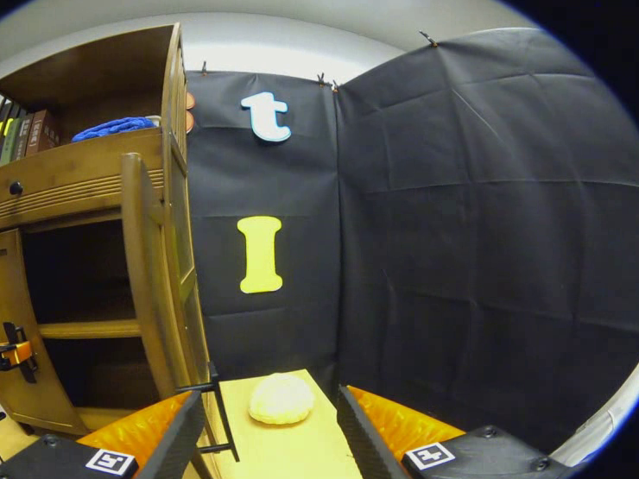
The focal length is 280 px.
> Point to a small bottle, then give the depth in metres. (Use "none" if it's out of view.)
none
